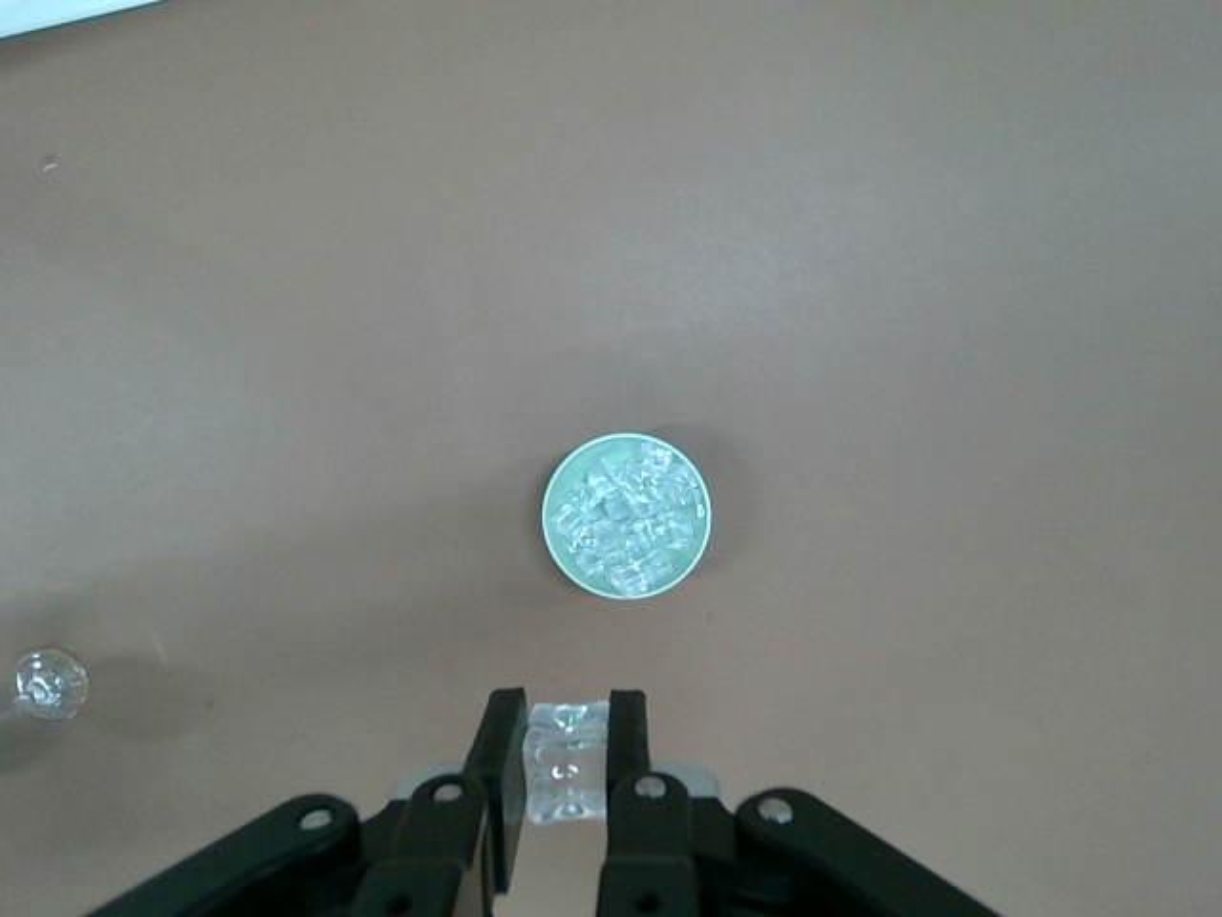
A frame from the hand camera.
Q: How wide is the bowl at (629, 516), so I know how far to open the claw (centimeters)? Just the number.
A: 13.7
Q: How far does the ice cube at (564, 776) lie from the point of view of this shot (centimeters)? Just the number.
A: 15.2
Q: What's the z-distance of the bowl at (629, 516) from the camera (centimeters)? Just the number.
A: 59.4
